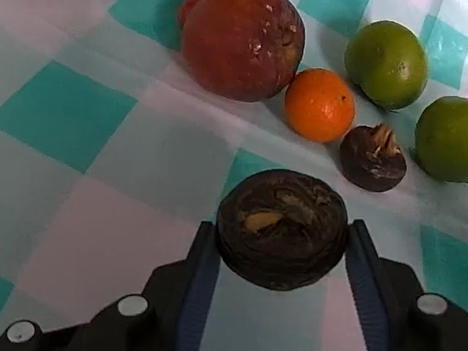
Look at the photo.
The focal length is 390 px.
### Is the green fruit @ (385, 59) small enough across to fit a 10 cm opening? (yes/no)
yes

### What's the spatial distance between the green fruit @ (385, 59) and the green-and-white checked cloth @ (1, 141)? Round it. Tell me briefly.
Approximately 23 cm.

